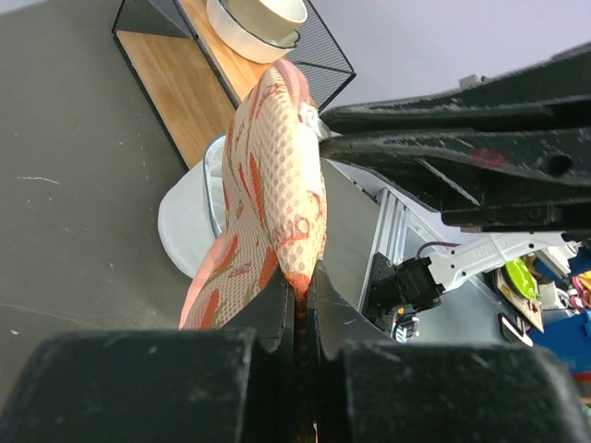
- the fabric at (272, 185) depth from viewpoint: 5 inches.
- pixel (343, 191) camera distance: 32 inches.
- nearest pick (pixel (150, 322), pixel (372, 66)): Pixel (150, 322).
- pixel (295, 24) behind pixel (512, 149) (depth): 14 inches.
- pixel (82, 192) depth from viewpoint: 18 inches.
- pixel (428, 113) distance from lens: 5 inches.
- straight-line distance the fabric at (272, 185) to pixel (372, 66): 28 inches.
- spatial distance pixel (343, 191) to pixel (295, 24): 15 inches.
